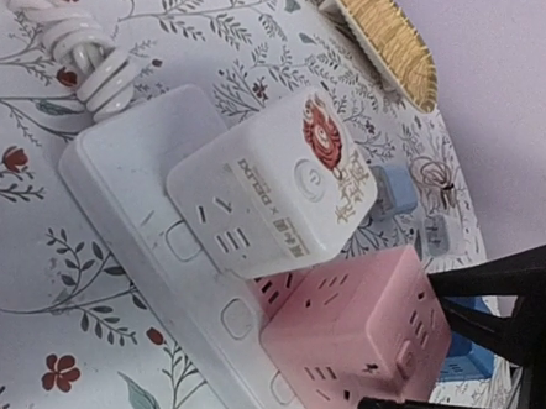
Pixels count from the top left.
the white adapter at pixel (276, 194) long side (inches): 2.9
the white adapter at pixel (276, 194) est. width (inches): 2.1
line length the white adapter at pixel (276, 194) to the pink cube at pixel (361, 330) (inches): 2.3
